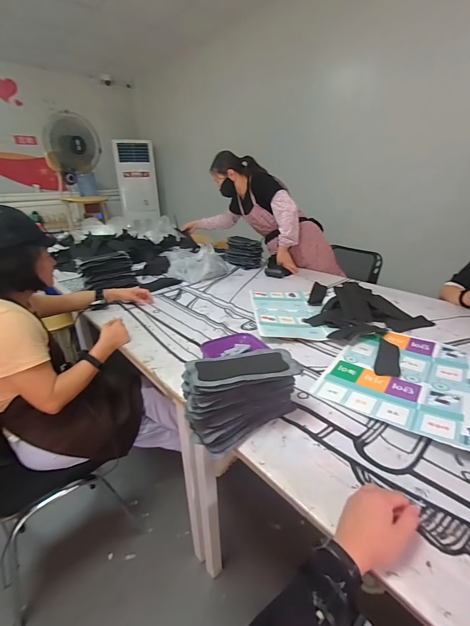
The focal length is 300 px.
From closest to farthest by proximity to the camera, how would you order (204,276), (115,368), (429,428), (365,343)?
(429,428) → (365,343) → (115,368) → (204,276)

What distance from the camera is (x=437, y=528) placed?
1.593ft

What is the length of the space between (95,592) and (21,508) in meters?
0.512

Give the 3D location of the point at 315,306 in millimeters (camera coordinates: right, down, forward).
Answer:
(348, -28, 1303)

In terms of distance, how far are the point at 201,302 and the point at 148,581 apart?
1.128m

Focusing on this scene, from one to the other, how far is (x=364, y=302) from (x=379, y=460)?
683mm

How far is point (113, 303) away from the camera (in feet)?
4.612

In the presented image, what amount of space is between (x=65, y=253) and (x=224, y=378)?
96.58 inches

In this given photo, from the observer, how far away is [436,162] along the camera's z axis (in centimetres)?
168.4

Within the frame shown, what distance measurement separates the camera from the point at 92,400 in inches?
40.86

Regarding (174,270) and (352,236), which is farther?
(352,236)

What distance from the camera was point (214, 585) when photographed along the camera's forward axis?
1.088 metres

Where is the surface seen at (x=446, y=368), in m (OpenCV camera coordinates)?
(0.609, 0.160, 0.875)

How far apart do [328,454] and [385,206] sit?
5.856 ft

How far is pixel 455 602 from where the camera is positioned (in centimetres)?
40.1

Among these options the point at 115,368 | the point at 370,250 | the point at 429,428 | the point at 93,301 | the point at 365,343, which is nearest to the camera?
the point at 429,428

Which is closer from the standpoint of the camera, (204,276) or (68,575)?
(68,575)

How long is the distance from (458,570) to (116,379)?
101.5 centimetres

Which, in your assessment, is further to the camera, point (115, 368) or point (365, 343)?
point (115, 368)

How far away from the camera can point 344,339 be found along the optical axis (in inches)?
40.16

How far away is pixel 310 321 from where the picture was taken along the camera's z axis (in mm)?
1191

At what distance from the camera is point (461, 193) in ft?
5.057

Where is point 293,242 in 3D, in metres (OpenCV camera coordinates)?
(0.337, -0.409, 1.747)
